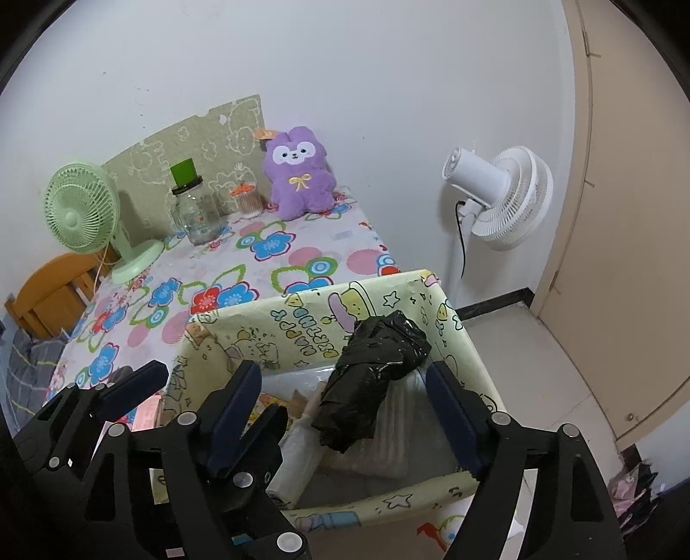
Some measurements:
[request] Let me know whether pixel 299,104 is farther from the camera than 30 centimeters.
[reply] yes
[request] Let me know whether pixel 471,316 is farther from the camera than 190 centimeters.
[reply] no
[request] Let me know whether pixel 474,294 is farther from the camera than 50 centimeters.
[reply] yes
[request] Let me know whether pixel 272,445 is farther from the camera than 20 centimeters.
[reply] no
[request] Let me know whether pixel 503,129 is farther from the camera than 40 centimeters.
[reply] yes
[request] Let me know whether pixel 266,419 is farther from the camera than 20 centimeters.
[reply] no
